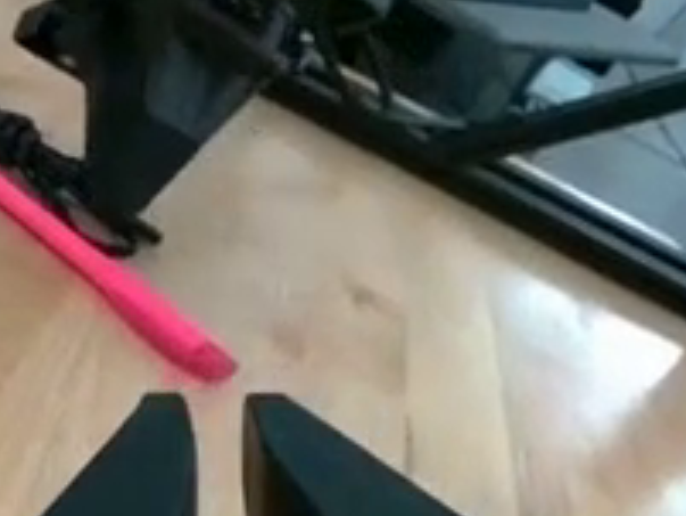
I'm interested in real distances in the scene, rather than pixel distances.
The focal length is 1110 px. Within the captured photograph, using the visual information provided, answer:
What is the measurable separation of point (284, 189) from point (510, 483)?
21.5 centimetres

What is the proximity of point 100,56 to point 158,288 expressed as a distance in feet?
0.314

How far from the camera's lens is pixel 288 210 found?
0.586m

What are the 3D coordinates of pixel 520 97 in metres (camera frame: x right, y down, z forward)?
(0.157, -0.148, 1.073)

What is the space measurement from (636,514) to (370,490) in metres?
0.439

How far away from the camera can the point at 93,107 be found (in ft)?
1.390

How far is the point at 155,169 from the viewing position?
1.348 feet

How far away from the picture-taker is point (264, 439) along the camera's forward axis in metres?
0.094

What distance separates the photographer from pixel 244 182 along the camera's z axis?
58.8 cm

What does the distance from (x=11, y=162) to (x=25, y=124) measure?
0.067 ft

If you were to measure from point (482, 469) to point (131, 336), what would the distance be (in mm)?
153

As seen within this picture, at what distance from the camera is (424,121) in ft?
2.451

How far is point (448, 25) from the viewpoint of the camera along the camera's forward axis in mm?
1003

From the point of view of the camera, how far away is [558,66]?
111.5 centimetres

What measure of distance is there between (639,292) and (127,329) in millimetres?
447

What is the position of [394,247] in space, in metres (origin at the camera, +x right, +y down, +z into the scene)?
(0.025, -0.006, 0.620)

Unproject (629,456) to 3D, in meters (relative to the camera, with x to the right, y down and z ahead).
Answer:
(0.127, 0.090, 0.546)

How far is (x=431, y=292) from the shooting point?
0.589 meters
